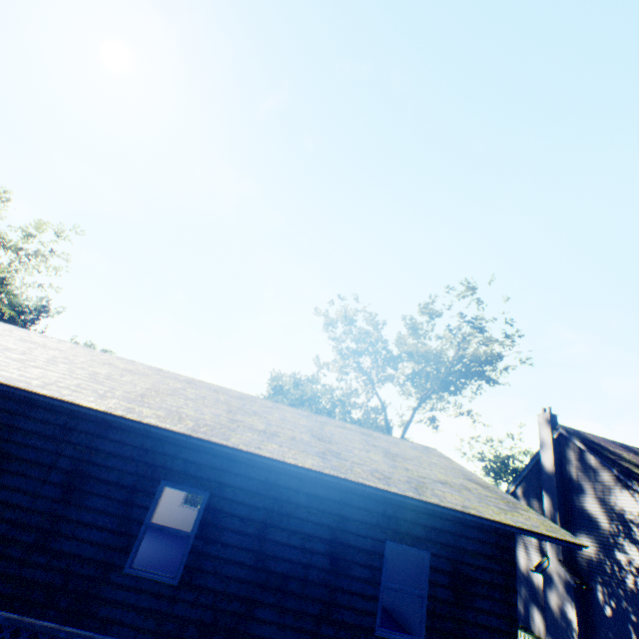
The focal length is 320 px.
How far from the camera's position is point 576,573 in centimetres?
1691

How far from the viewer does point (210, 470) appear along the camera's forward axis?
6.96 m

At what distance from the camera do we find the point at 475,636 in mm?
6594

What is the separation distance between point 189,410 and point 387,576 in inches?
422

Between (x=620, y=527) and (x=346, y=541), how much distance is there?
17747 mm

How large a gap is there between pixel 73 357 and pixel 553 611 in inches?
1015

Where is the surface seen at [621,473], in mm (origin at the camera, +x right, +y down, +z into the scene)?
(15155, 7740, 16031)

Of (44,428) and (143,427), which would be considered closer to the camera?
(143,427)

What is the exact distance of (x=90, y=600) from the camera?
5762 mm

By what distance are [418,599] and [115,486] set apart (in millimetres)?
9712

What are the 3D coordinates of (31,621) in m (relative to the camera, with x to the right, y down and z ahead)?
(-4.91, 5.14, 5.44)

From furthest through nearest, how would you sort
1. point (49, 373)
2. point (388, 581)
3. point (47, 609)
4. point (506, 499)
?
point (388, 581), point (506, 499), point (49, 373), point (47, 609)

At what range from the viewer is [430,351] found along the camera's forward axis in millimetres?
24641

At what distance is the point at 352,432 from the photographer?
11.2 meters

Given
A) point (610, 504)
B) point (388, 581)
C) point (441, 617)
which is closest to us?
point (441, 617)

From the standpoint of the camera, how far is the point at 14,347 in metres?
8.69

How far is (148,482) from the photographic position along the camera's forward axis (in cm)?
666

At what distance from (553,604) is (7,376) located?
25.9m

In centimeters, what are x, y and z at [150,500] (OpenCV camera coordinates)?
(-347, 371, 654)

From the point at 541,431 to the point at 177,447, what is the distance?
23.4 m

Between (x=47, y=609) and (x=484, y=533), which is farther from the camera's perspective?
(x=484, y=533)

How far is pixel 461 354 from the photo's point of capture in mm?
28812

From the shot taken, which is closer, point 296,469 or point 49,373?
point 296,469
